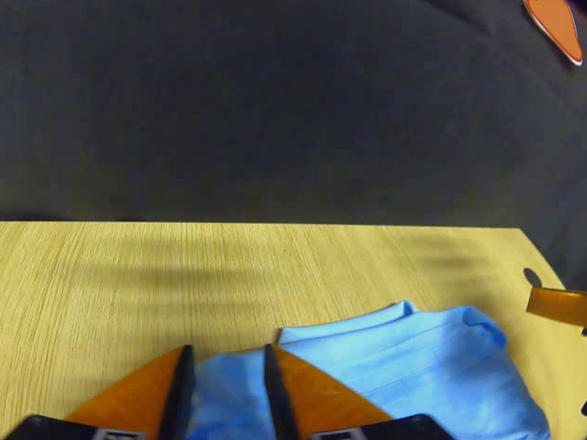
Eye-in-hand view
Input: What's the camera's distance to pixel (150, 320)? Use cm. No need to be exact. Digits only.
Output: 21
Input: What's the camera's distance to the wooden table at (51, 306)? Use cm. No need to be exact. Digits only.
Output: 19
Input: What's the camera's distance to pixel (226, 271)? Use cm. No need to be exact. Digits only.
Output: 28
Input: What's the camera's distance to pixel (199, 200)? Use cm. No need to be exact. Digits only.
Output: 28
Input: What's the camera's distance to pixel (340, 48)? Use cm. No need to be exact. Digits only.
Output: 19
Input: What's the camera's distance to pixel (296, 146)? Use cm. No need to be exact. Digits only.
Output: 26
